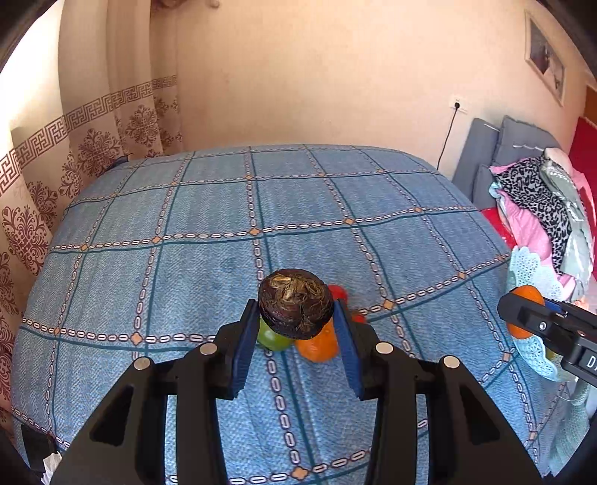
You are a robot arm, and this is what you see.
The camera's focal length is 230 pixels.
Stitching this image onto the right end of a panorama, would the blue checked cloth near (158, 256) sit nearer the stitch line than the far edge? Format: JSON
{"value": "yes"}
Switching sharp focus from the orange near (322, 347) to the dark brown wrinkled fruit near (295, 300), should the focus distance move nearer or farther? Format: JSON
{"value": "nearer"}
